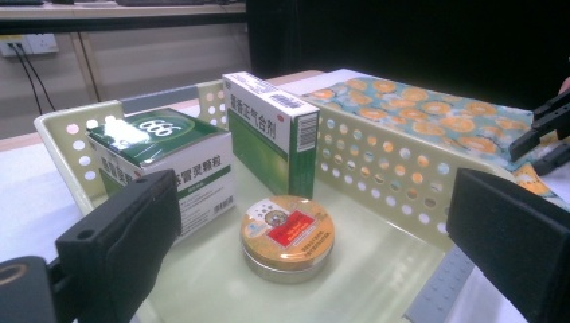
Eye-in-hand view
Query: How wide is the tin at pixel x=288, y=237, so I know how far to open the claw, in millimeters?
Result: 67 mm
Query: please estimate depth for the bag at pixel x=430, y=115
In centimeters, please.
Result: 48 cm
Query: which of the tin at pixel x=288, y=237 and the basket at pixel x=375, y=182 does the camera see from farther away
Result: the basket
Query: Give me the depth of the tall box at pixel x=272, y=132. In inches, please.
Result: 10 in
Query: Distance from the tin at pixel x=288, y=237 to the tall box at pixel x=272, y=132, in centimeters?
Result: 9 cm
